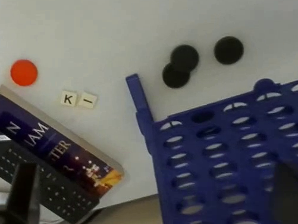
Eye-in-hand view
depth of the book at (74, 149)
(A) 21.2 inches (B) 12.1 inches
A
camera to the spot at (263, 5) distance pls
(A) 59.0 inches (B) 11.4 inches (C) 19.7 inches (D) 34.1 inches
C
How far does the camera sit from the spot at (165, 133)?
(A) 11.8 inches (B) 19.0 inches
B
Looking at this photo, what's the depth of the spot at (124, 8)?
(A) 13.0 inches (B) 19.0 inches
B
